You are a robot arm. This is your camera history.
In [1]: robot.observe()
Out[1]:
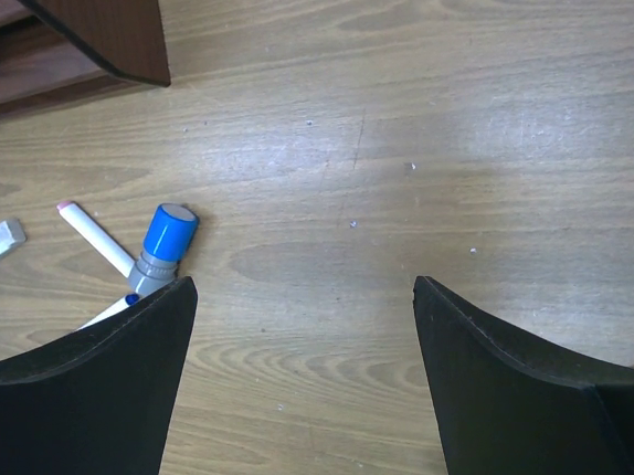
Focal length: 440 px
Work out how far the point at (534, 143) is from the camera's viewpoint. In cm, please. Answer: 22.6 centimeters
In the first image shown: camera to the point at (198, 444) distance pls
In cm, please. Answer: 33.4 centimeters
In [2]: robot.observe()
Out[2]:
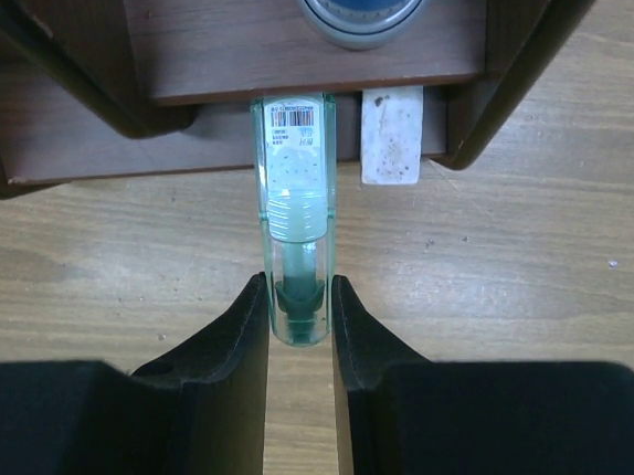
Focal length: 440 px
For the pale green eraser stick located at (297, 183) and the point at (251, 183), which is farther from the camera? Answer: The point at (251, 183)
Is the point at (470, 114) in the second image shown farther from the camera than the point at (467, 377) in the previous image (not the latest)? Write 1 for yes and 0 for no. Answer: 1
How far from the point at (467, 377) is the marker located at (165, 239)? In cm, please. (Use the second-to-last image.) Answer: 23.3 centimeters
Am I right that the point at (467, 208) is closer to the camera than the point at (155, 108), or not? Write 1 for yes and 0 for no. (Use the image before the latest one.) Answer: 1
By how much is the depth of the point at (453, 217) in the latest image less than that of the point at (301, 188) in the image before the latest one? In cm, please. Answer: 6.4 centimeters
